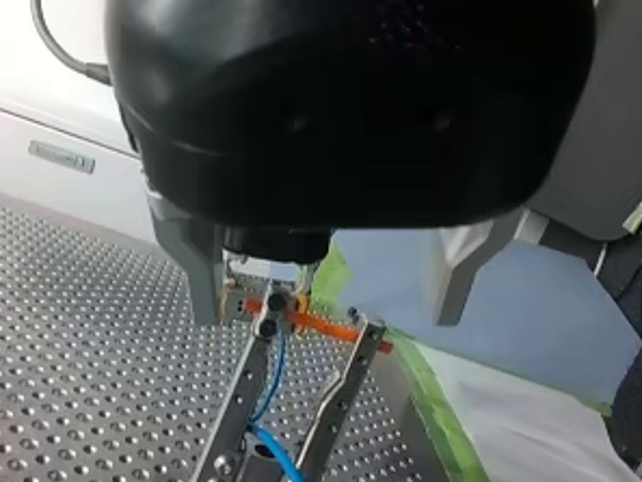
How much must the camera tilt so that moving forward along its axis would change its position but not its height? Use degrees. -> 9°.
